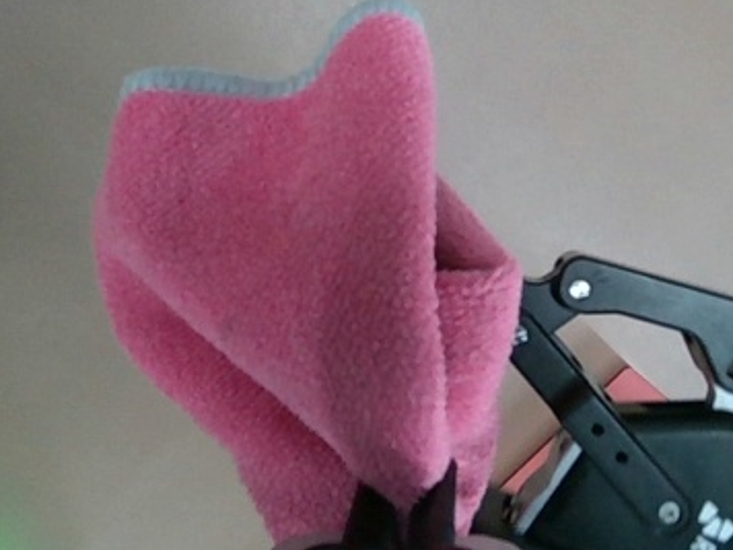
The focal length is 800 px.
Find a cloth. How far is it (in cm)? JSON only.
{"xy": [303, 285], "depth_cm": 13.6}
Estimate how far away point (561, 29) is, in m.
0.686
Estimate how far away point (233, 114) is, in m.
0.153
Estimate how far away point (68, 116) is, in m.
0.510
